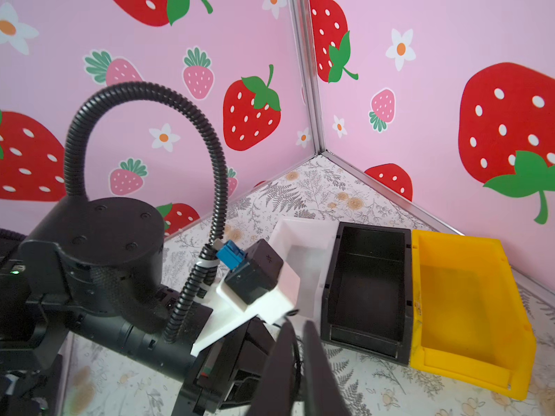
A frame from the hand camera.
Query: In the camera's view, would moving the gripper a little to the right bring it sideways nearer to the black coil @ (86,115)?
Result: No.
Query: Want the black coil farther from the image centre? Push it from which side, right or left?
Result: Right.
